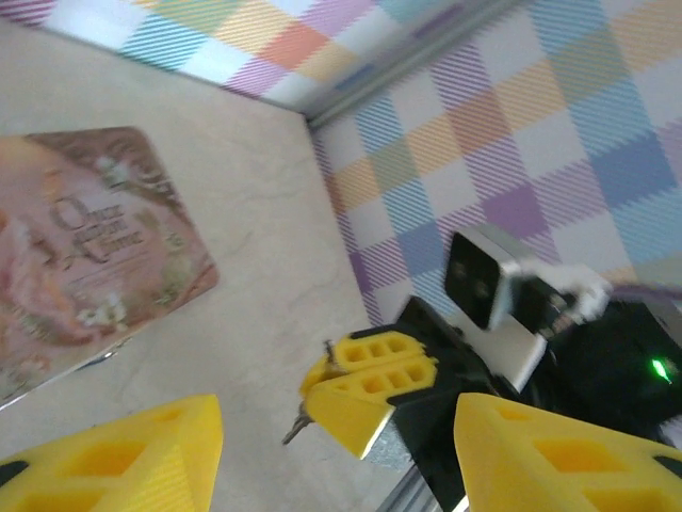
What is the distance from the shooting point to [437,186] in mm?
786

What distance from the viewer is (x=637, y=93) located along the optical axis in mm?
609

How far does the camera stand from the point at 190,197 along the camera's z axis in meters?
0.551

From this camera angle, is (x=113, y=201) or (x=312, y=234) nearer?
(x=113, y=201)

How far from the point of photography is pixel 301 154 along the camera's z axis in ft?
2.622

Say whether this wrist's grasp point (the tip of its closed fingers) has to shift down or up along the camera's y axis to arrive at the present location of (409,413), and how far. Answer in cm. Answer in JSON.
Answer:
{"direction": "down", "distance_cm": 3.5}

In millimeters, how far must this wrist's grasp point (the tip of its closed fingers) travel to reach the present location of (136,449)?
41

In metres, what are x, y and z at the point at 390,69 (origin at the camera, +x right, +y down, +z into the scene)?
(0.105, -0.353, 0.785)

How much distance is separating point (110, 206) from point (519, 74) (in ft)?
2.154

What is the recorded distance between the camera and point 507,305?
0.199 meters

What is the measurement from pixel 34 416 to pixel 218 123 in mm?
458

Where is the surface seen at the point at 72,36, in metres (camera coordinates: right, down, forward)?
(-0.307, -0.258, 0.485)

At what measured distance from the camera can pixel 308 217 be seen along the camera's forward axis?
751 millimetres

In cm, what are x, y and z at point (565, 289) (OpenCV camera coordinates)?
(10.5, 1.5, 19.0)

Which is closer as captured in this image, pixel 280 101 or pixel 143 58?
pixel 143 58

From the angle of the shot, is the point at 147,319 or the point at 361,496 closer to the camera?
the point at 147,319

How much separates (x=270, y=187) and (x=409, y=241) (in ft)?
0.980

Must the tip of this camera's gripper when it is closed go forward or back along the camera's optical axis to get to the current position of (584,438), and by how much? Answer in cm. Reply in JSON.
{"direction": "back", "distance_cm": 2.3}

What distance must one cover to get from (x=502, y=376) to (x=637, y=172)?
57.0 centimetres

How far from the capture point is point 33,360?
28.3 centimetres

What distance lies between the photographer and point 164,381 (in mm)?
442

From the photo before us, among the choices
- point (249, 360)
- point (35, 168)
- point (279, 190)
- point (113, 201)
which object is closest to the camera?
point (35, 168)

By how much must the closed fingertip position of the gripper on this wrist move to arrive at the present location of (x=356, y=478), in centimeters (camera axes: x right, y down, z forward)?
(3.2, 29.9, 53.7)

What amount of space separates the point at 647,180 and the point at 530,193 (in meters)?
0.160

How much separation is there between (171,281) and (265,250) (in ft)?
0.823

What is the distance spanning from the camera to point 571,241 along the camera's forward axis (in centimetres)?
67.2

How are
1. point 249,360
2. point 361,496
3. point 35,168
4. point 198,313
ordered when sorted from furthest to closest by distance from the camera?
point 361,496 → point 249,360 → point 198,313 → point 35,168
